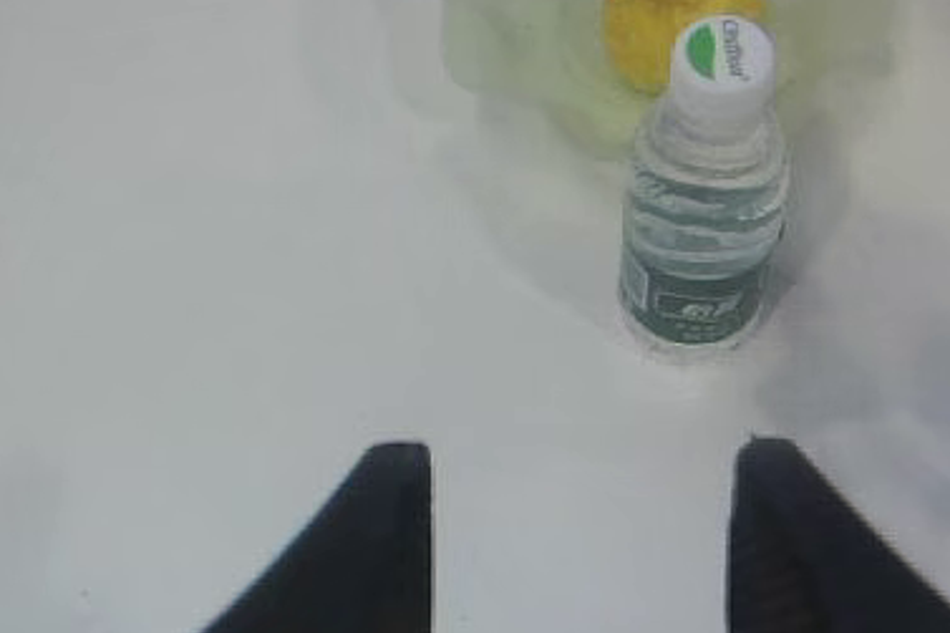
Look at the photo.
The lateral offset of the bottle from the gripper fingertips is 0.045 m right.
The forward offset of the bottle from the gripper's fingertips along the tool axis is 0.288 m.
